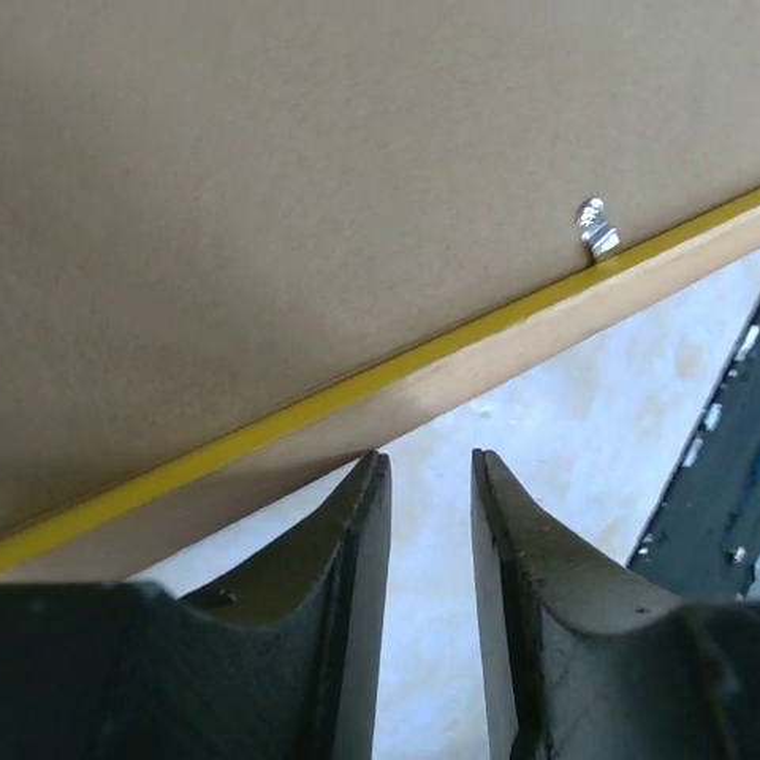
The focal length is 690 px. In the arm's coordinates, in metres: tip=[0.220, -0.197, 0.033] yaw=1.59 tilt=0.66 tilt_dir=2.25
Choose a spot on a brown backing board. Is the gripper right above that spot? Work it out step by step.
Brown backing board: pixel (117, 214)
Where the gripper would land: (390, 431)
Error right in the image ≈ -0.050 m
Error up in the image ≈ 0.059 m
Image right, in the arm's axes = (cos(yaw), sin(yaw)) = (cos(1.59), sin(1.59)) = (-0.019, 1.000)
Image up, in the arm's axes = (-sin(yaw), cos(yaw)) = (-1.000, -0.019)
Move = error right × image right + error up × image up = -0.050 × (-0.019, 1.000) + 0.059 × (-1.000, -0.019) = (-0.058, -0.051) m
New position = tip + move = (0.220, -0.197) + (-0.058, -0.051) = (0.162, -0.248) m
Length of the move = √((-0.058)² + (-0.051)²) = 0.077 m
Lined up (within 0.02 m)? 0.077 ≥ 0.02, so no
